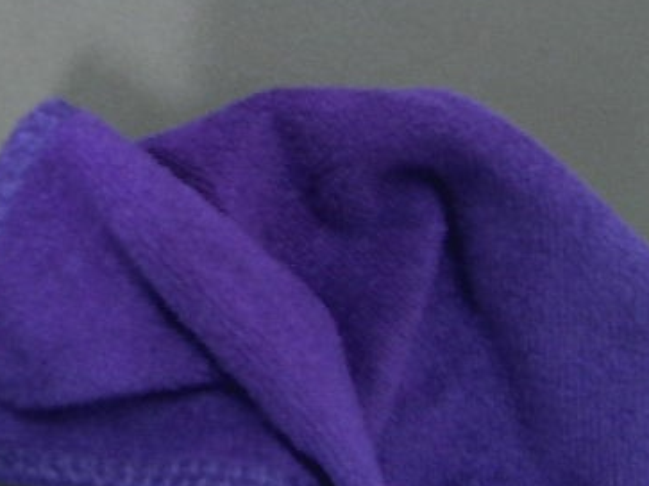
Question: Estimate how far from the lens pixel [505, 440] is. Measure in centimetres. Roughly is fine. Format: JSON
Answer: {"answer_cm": 16}

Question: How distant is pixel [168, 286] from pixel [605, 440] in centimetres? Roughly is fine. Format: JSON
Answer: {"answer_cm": 8}

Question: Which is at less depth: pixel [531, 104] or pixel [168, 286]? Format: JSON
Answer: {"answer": "pixel [168, 286]"}

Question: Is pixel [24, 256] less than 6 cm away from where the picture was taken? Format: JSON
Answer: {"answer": false}

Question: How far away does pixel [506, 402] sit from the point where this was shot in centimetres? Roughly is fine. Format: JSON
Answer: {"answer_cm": 16}

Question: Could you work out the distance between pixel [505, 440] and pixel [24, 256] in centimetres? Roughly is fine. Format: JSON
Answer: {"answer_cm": 9}

